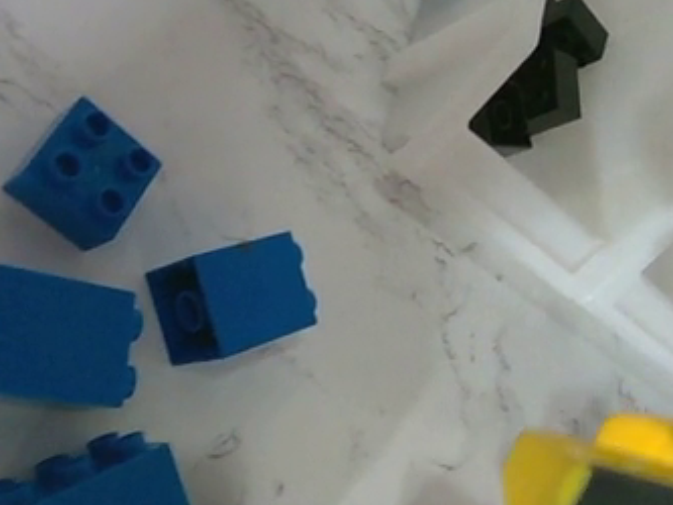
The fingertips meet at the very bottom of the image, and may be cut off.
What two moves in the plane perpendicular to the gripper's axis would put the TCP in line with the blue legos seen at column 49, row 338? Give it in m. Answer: Go 0.071 m to the left and 0.044 m down.
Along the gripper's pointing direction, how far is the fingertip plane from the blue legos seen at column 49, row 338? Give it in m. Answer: Looks like 0.093 m.
